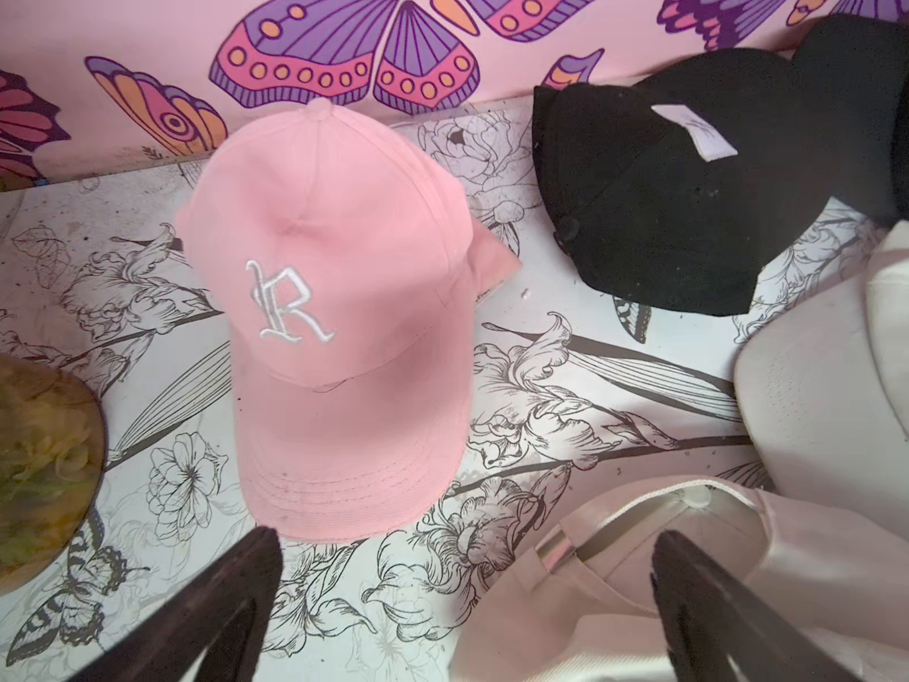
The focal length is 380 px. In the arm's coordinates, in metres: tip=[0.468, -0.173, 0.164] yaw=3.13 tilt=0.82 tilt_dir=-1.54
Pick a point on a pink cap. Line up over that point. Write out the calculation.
Pink cap: at (343, 257)
Where the gripper would land: (480, 509)
Error right in the image: about -0.059 m
Error up in the image: about 0.107 m
Image right, in the arm's axes = (cos(yaw), sin(yaw)) = (cos(3.13), sin(3.13)) = (-1.000, 0.012)
Image up, in the arm's axes = (-sin(yaw), cos(yaw)) = (-0.012, -1.000)
Move = error right * image right + error up * image up = -0.059 * (-1.000, 0.012) + 0.107 * (-0.012, -1.000) = (0.058, -0.108) m
Target = tip + move = (0.468, -0.173) + (0.058, -0.108) = (0.526, -0.281) m
Length of the move = sqrt(0.058^2 + (-0.108)^2) = 0.123 m
Lined up before moving (within 0.02 m)? 0.123 >= 0.02, so no
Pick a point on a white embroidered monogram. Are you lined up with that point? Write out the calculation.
White embroidered monogram: at (264, 294)
Where the gripper would land: (480, 509)
Error right in the image: about -0.098 m
Error up in the image: about 0.094 m
Image right, in the arm's axes = (cos(yaw), sin(yaw)) = (cos(3.13), sin(3.13)) = (-1.000, 0.012)
Image up, in the arm's axes = (-sin(yaw), cos(yaw)) = (-0.012, -1.000)
Move = error right * image right + error up * image up = -0.098 * (-1.000, 0.012) + 0.094 * (-0.012, -1.000) = (0.097, -0.095) m
Target = tip + move = (0.468, -0.173) + (0.097, -0.095) = (0.565, -0.268) m
Length of the move = sqrt(0.097^2 + (-0.095)^2) = 0.136 m
Lined up (within 0.02 m)? 0.136 >= 0.02, so no
